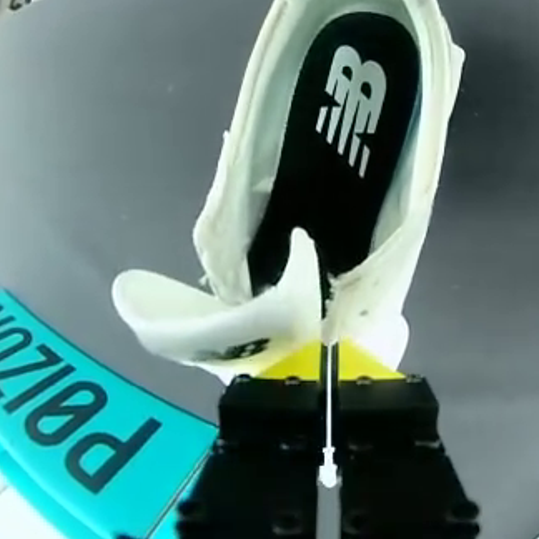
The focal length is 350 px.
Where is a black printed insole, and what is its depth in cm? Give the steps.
Location: (358, 80)
Edge pixels: (282, 143), (393, 174)
Apparent size = sqrt((393 - 282)**2 + (174 - 143)**2) = 115 px
True size ~ 5.4 cm
Depth = focal length * true size / apparent size = 350 * 5.4 / 115 = 16.4 cm
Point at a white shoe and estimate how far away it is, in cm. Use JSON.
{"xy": [336, 138], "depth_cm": 16.2}
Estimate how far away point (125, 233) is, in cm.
25.7
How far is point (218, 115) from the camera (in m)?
0.222
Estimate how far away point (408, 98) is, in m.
0.149
